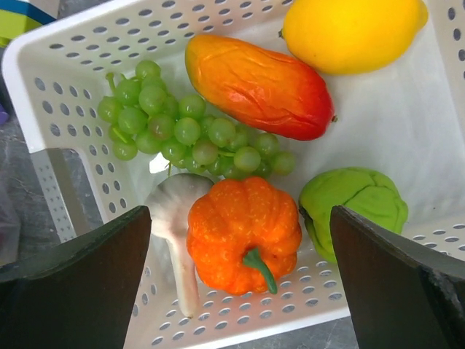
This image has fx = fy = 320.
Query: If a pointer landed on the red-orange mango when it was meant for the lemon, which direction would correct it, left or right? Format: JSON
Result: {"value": "right"}
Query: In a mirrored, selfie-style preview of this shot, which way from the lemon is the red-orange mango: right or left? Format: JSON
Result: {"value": "right"}
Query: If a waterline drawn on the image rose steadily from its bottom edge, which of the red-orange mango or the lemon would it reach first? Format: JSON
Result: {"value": "the red-orange mango"}
